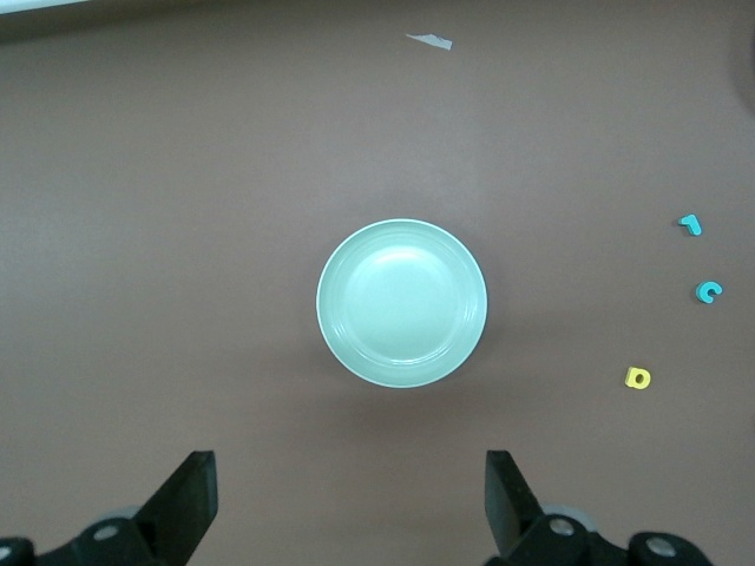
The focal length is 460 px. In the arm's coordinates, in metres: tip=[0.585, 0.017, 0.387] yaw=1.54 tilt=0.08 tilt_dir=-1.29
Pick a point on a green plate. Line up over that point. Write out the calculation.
Green plate: pixel (402, 297)
Where the gripper would land: (397, 303)
Error right in the picture ≈ 0.007 m
Error up in the picture ≈ 0.007 m
Picture right, in the arm's axes = (cos(yaw), sin(yaw)) = (cos(1.54), sin(1.54)) = (0.031, 1.000)
Picture up, in the arm's axes = (-sin(yaw), cos(yaw)) = (-1.000, 0.031)
Move = error right * picture right + error up * picture up = 0.007 * (0.031, 1.000) + 0.007 * (-1.000, 0.031) = (-0.007, 0.007) m
New position = tip + move = (0.585, 0.017) + (-0.007, 0.007) = (0.578, 0.024) m
Distance to move = sqrt((-0.007)^2 + 0.007^2) = 0.010 m
Lined up to begin with (within 0.02 m)? 0.010 < 0.02, so yes
